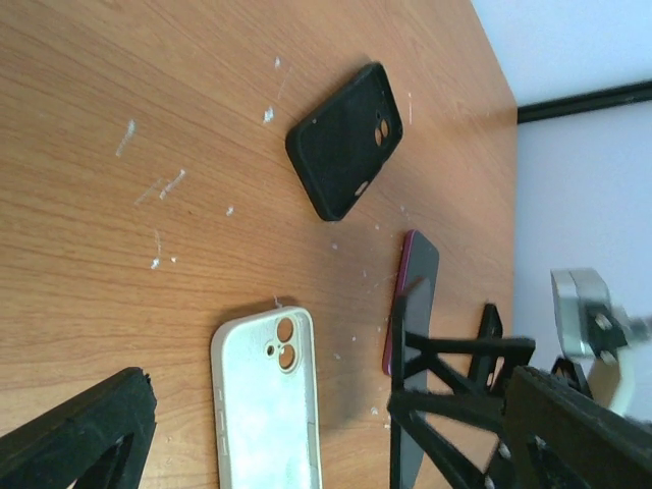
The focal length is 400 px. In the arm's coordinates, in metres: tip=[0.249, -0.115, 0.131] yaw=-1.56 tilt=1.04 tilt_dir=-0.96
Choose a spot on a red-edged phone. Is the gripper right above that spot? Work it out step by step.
Red-edged phone: at (420, 259)
Where the gripper would land: (92, 341)
Offset right in the picture: about 0.308 m
Offset up in the picture: about 0.044 m
Picture right, in the arm's axes = (cos(yaw), sin(yaw)) = (cos(-1.56), sin(-1.56)) = (0.011, -1.000)
Picture up, in the arm's axes = (-sin(yaw), cos(yaw)) = (1.000, 0.011)
Move = offset right * picture right + offset up * picture up = 0.308 * (0.011, -1.000) + 0.044 * (1.000, 0.011) = (0.047, -0.308) m
Target = tip + move = (0.249, -0.115) + (0.047, -0.308) = (0.296, -0.423) m
Length of the move = sqrt(0.047^2 + (-0.308)^2) = 0.312 m
Lined up (within 0.02 m)? 0.312 >= 0.02, so no
